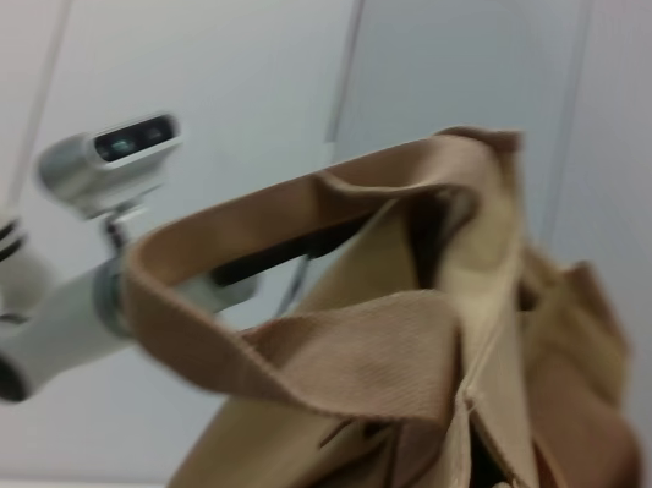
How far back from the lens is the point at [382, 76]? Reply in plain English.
Roughly 98.9 centimetres.
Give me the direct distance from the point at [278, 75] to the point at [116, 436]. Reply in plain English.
Estimated: 50.6 centimetres.
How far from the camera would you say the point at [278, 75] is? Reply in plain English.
Somewhere near 100.9 centimetres.
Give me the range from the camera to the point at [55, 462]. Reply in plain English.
The point at [55, 462] sits about 86.0 centimetres away.
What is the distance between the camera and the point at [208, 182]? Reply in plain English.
The point at [208, 182] sits about 95.8 centimetres away.
